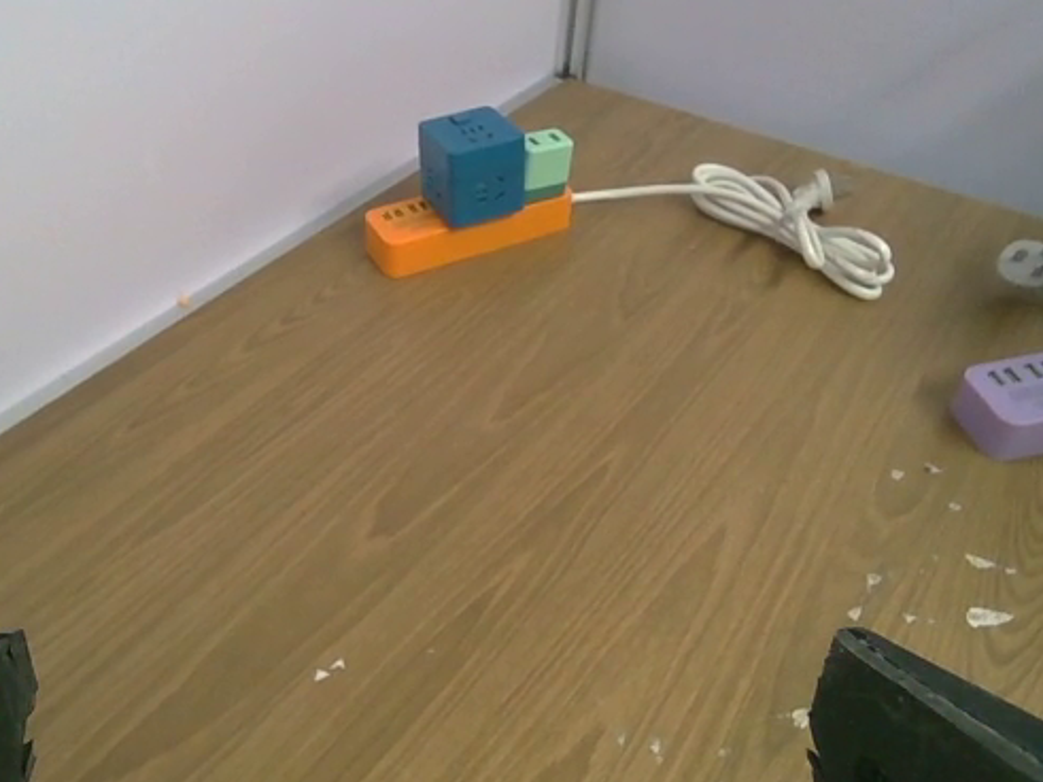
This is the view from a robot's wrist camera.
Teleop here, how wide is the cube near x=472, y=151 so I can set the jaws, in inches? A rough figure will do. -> About 3 in
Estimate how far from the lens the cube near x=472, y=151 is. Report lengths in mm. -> About 561 mm
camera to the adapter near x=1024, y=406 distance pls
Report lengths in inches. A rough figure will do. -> About 18 in
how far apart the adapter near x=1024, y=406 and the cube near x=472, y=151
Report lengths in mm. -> About 362 mm
